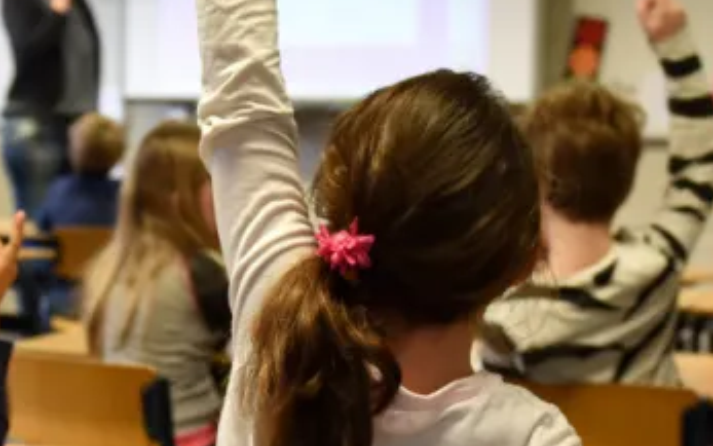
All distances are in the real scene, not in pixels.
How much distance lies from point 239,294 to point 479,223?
230 mm

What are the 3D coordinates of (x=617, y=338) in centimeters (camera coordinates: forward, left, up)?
(217, -40, -18)

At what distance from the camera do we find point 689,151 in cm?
224

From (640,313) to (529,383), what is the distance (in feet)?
0.68

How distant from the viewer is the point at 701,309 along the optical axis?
3.70 meters

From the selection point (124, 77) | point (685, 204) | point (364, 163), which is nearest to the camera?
point (364, 163)

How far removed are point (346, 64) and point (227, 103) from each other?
5142mm

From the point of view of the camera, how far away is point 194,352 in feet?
8.94

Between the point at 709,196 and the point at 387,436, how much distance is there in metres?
1.26

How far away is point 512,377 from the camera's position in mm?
2196

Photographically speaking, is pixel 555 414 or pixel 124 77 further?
pixel 124 77

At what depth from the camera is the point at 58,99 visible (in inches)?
218

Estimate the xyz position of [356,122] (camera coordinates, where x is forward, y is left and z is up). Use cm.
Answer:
(112, 0, 8)

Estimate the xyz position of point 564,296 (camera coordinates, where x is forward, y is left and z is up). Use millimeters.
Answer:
(2145, -318, -113)

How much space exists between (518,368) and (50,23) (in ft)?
12.1

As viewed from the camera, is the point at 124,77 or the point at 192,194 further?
the point at 124,77

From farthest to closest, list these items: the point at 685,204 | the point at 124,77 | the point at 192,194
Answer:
1. the point at 124,77
2. the point at 192,194
3. the point at 685,204

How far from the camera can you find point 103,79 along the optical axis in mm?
6789

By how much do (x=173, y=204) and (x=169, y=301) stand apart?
194 mm

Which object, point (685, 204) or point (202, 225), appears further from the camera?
point (202, 225)

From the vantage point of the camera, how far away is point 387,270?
42.9 inches

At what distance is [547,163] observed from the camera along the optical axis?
2201 millimetres

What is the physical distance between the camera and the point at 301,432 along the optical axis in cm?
107
